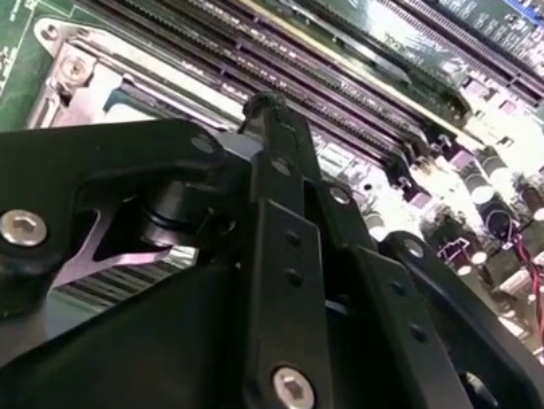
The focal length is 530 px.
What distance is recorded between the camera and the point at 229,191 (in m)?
0.116

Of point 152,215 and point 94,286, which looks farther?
point 94,286

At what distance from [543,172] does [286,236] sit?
151mm

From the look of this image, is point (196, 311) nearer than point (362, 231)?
Yes

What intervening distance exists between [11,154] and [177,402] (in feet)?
0.153

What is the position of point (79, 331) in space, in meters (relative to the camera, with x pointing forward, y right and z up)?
(0.069, -0.025, -0.016)

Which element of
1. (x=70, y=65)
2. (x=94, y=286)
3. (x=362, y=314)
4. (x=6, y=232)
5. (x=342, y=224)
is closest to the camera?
(x=6, y=232)

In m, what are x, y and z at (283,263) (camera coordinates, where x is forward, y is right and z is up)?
(0.088, 0.002, -0.009)

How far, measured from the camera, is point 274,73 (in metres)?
0.170

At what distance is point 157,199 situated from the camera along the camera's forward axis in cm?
10.8

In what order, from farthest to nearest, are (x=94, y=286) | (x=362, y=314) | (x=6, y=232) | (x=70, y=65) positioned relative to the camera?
(x=94, y=286)
(x=70, y=65)
(x=362, y=314)
(x=6, y=232)

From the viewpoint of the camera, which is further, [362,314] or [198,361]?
[362,314]

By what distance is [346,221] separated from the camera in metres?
0.120

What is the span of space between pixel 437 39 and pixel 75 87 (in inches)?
4.61

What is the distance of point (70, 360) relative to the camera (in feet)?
0.208

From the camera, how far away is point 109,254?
0.103m

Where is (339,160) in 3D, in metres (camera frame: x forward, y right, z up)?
(0.199, 0.025, 0.017)

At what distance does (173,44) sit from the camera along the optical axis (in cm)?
16.3

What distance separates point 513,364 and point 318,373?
1.89 inches

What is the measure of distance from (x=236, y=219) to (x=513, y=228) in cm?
13.4

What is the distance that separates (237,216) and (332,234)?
0.067 feet

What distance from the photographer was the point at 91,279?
230 mm

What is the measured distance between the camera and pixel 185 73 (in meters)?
0.174
